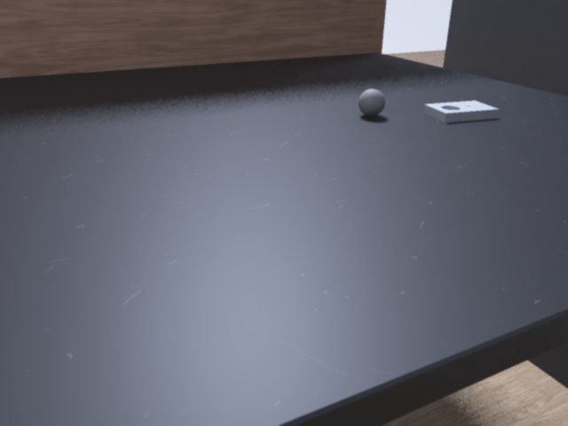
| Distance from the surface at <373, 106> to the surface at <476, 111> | 5.8 inches |
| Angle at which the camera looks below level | 25° |
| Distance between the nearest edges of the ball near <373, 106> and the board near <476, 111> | 2.6 inches |
